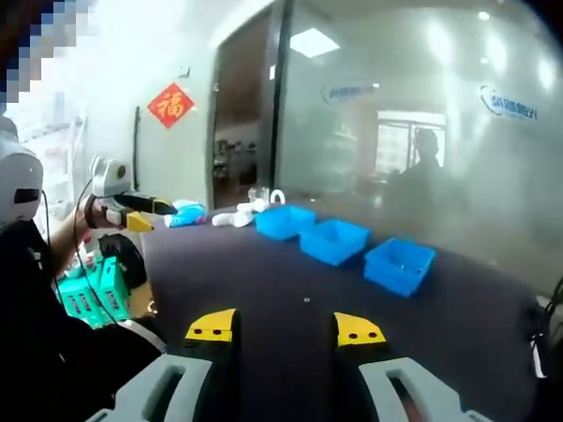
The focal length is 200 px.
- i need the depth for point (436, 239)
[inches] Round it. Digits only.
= 20
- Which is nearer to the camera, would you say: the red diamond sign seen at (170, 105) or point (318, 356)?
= point (318, 356)
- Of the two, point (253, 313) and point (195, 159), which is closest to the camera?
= point (253, 313)
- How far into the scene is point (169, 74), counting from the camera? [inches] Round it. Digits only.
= 50
